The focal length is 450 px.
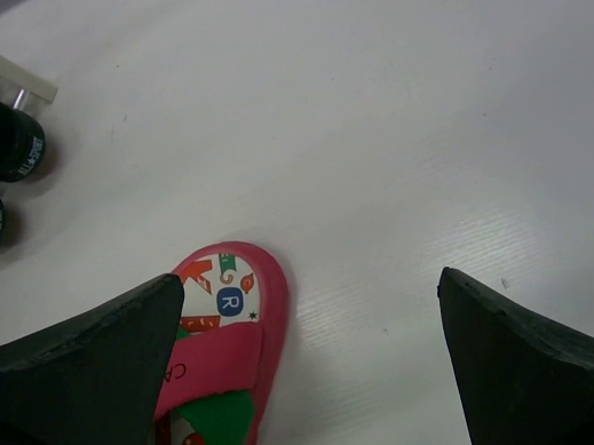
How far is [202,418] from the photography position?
11.01 inches

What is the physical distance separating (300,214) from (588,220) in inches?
8.25

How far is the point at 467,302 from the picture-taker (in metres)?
0.117

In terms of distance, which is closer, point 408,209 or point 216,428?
point 216,428

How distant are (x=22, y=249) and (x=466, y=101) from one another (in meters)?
0.426

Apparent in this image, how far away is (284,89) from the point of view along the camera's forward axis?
1.283 feet

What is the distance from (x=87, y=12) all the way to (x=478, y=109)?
1.332ft

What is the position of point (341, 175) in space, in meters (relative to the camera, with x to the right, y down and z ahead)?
(0.036, -0.037, 0.361)

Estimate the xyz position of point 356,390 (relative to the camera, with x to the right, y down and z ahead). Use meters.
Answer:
(0.043, 0.122, 0.326)

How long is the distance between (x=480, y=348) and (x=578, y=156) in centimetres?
26.6

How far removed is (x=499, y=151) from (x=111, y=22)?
396 millimetres

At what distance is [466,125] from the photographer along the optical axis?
1.106 ft

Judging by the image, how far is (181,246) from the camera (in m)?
0.394

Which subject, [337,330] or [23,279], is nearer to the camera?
[337,330]

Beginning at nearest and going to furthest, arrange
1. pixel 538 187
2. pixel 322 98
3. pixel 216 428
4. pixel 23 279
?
1. pixel 216 428
2. pixel 538 187
3. pixel 322 98
4. pixel 23 279

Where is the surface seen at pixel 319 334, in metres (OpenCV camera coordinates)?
(0.018, 0.085, 0.342)

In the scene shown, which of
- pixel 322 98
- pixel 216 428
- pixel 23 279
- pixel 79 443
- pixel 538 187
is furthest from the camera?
pixel 23 279

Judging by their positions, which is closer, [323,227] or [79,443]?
[79,443]

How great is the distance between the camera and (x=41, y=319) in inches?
16.74

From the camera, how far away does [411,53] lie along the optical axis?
0.362 m

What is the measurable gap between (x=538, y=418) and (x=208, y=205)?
34.1cm

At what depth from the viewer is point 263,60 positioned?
0.403 meters

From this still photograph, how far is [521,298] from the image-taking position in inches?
11.93
